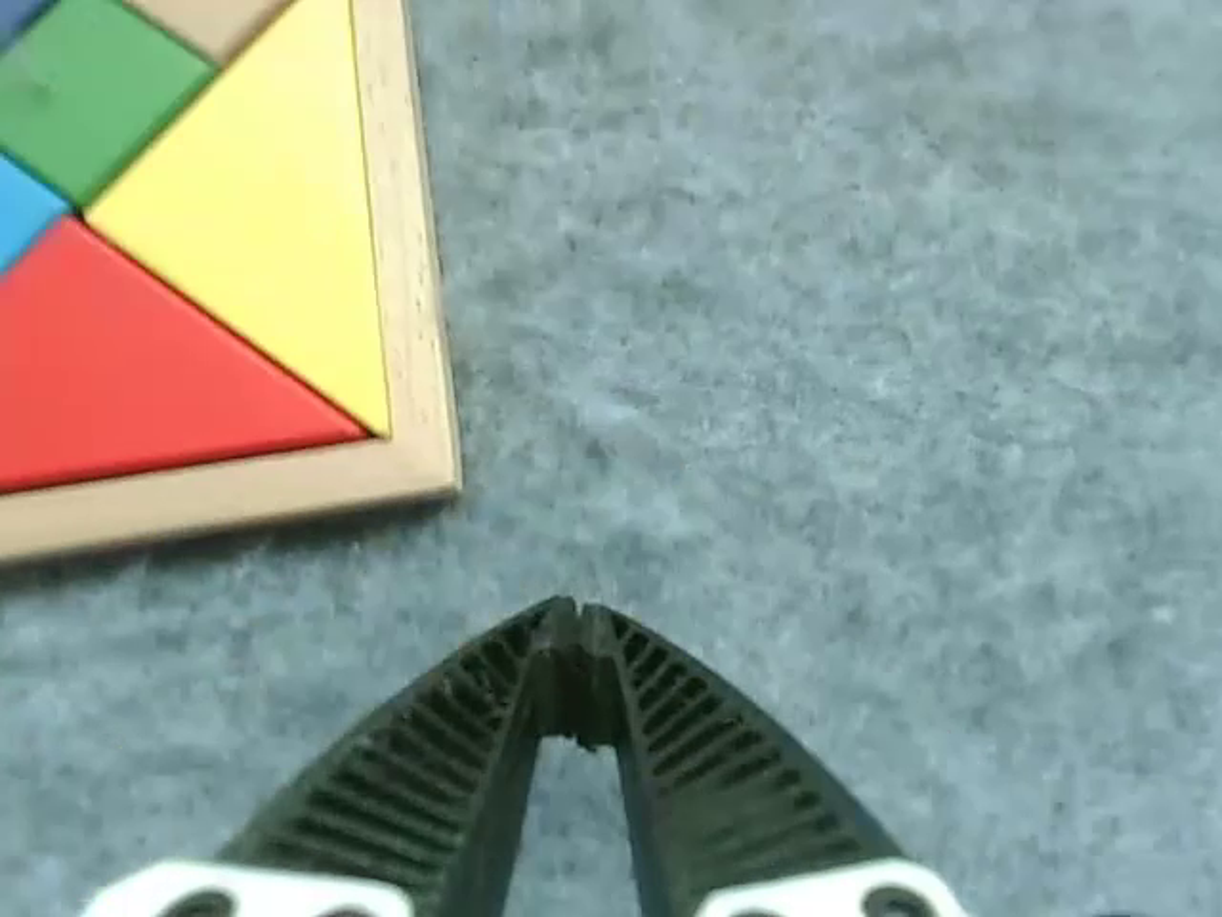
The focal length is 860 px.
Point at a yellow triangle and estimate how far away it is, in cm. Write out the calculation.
Position in the image: (243, 205)
Opposite edges: (111, 239), (370, 215)
Span in the image = √((370 − 111)² + (239 − 215)²) = 260 px
Real span ≈ 4.4 cm
Depth = focal length × real span / span in the image = 860 × 4.4 / 260 = 14.6 cm
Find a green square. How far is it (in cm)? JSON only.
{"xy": [96, 77], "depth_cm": 15.4}
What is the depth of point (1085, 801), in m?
0.132
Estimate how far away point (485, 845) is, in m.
0.087
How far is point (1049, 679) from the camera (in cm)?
13.7
